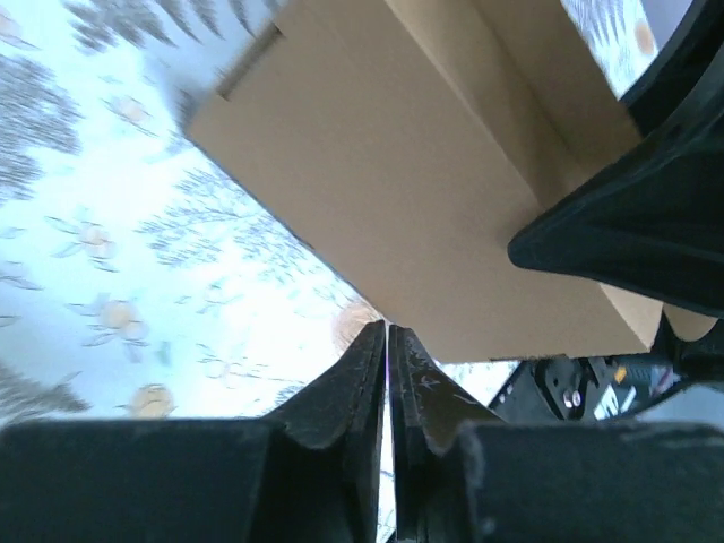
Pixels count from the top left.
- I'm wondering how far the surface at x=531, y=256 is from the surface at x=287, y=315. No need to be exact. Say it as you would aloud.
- fourteen centimetres
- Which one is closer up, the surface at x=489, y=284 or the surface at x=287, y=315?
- the surface at x=489, y=284
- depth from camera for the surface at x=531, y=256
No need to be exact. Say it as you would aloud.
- eighteen centimetres
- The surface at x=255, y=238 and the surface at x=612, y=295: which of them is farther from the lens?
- the surface at x=255, y=238
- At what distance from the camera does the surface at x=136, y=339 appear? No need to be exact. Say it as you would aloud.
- twenty-three centimetres
